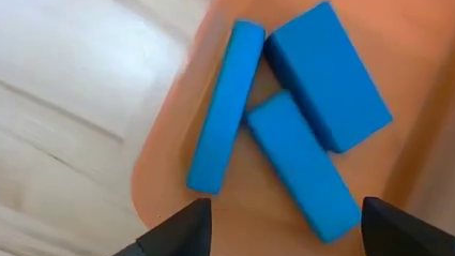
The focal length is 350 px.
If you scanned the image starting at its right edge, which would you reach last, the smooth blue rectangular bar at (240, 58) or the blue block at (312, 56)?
The smooth blue rectangular bar
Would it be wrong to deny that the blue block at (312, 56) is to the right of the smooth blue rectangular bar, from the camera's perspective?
Yes
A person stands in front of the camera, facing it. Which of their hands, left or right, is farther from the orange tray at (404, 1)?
Right
